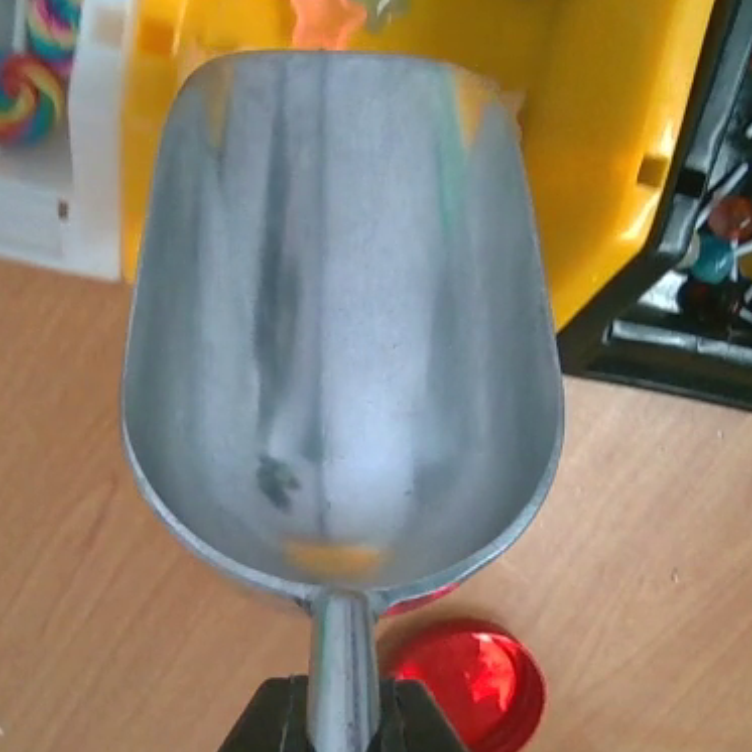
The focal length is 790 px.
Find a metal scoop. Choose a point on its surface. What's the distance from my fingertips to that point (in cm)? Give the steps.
Where the fingertips would meet: pixel (345, 725), depth ≈ 9.5 cm
Metal scoop: pixel (343, 382), depth ≈ 11.3 cm
Forward = object depth − fingertip depth = 11.3 − 9.5 = 1.8 cm
Right of the fingertips ≈ 0.0 cm
Down from the fingertips ≈ -4.3 cm
Distance = √(forward² + right² + down²) = √(1.8² + 0.0² + (-4.3)²) = 4.7 cm
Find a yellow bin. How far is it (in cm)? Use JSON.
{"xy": [599, 49], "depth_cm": 20.0}
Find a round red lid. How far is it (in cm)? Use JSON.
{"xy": [478, 674], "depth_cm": 30.4}
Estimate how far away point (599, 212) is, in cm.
18.8
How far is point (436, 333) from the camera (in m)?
0.117
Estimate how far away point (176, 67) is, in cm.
15.9
